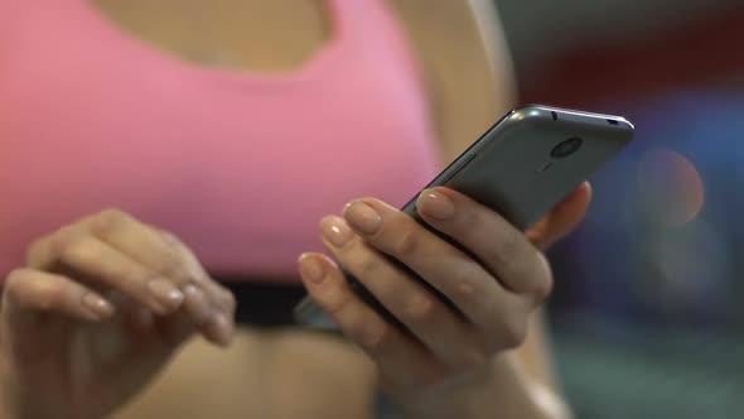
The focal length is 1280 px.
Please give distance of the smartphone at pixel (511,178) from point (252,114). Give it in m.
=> 0.189 m
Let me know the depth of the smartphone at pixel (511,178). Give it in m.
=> 0.473 m
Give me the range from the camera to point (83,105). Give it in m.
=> 0.583 m
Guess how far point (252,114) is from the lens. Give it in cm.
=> 62.3 cm
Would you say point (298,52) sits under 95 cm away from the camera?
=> yes
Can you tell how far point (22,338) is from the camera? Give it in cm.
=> 51.2 cm
